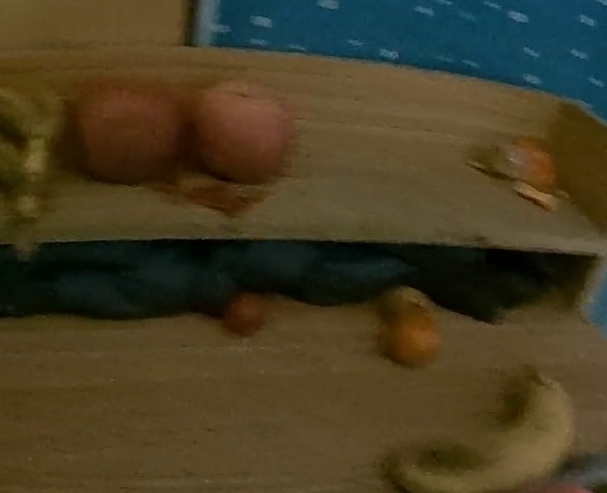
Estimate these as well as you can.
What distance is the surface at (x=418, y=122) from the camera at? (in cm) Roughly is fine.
I'd say 48cm.
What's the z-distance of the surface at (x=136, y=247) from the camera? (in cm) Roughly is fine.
37cm.
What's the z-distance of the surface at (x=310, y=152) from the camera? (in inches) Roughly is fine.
I'd estimate 18in.
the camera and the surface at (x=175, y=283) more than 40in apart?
no
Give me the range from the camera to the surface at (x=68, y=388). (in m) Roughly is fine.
0.33m, roughly.
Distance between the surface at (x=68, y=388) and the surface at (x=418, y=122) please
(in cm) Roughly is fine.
approx 31cm
